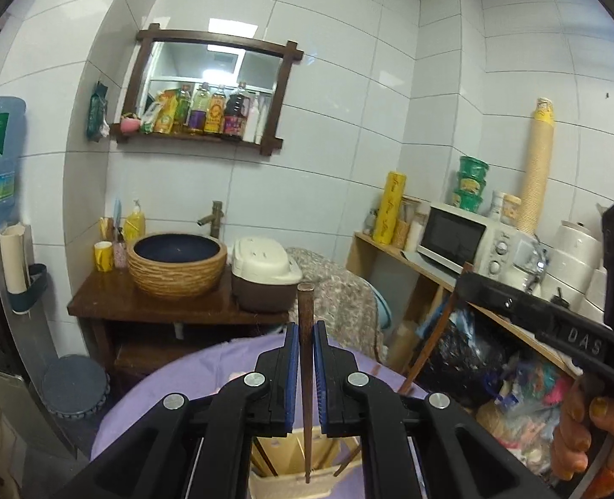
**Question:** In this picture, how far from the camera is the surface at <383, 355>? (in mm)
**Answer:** Estimated at 1183 mm.

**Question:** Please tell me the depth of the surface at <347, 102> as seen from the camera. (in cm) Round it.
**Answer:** I'd say 117 cm.

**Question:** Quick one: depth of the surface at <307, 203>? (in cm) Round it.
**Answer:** Roughly 128 cm.

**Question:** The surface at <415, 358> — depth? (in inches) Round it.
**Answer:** Somewhere near 35 in.

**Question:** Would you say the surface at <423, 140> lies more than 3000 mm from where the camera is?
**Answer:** No.

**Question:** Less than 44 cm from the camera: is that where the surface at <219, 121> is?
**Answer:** No.

